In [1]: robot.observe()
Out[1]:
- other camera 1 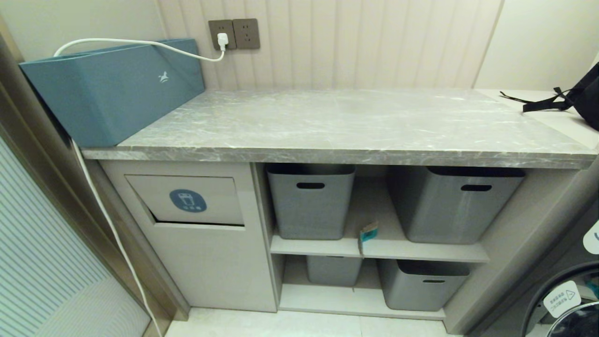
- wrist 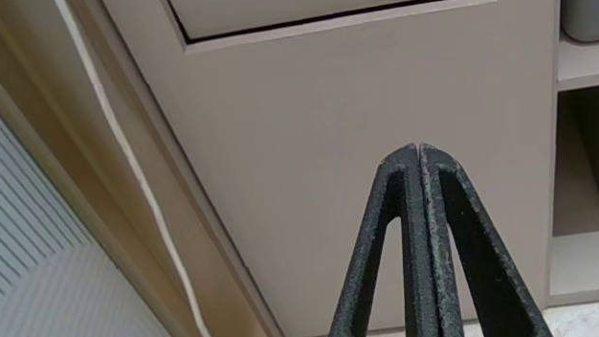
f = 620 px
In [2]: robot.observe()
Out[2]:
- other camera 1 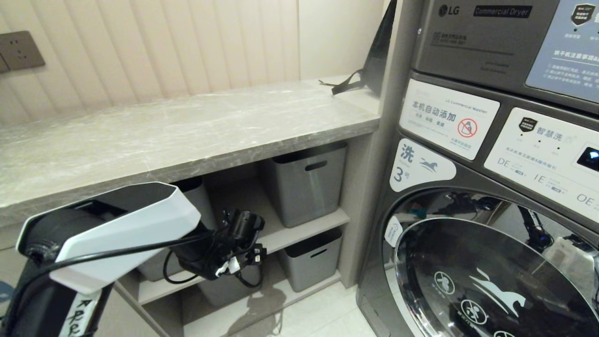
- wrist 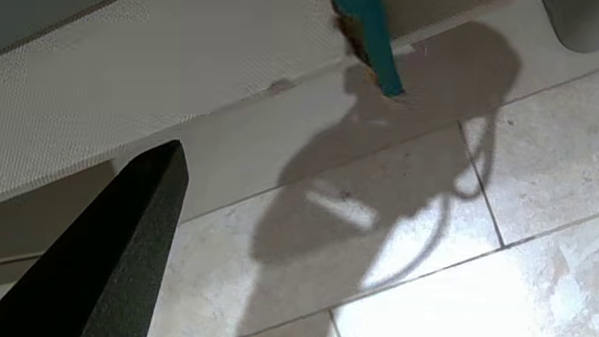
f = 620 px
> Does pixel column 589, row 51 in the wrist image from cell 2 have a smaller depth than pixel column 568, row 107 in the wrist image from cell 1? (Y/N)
Y.
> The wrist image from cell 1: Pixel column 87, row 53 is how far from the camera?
59.9cm.
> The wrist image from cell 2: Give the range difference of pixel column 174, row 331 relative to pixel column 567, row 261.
9.6cm.
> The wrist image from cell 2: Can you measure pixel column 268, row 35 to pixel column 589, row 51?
43.4cm.
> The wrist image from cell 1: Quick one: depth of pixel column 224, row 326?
92.5cm.
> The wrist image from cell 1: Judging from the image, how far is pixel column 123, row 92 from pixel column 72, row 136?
7.2cm.
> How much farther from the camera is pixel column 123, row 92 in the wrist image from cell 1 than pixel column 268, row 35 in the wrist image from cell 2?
39.9cm.
